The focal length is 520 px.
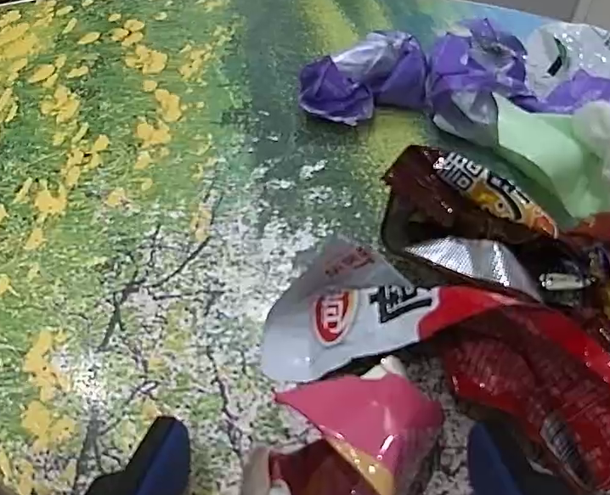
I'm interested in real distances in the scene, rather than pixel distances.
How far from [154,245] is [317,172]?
0.231ft

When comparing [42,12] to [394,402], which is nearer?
[394,402]

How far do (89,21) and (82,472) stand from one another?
11.03 inches

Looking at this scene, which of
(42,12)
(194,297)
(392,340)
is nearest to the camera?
(392,340)

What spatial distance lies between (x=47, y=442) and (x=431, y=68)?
0.667ft

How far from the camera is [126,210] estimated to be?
0.593ft

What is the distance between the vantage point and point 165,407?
0.432 ft

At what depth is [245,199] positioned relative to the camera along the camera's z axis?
0.622 feet

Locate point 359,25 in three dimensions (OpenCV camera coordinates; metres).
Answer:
(0.033, -0.142, 0.310)

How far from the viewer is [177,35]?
0.28 metres

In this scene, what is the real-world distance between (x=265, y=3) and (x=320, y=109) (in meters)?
0.15

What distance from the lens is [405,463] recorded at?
0.326 feet

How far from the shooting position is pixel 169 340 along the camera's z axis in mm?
146

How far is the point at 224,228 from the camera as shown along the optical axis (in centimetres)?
17.8

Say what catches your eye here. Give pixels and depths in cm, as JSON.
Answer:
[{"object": "flower-print table", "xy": [15, 191], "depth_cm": 18.4}]

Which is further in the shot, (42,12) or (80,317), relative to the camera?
(42,12)

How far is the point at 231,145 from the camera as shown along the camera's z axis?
0.21m

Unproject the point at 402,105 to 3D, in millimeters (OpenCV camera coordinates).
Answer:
(45, -68, 239)
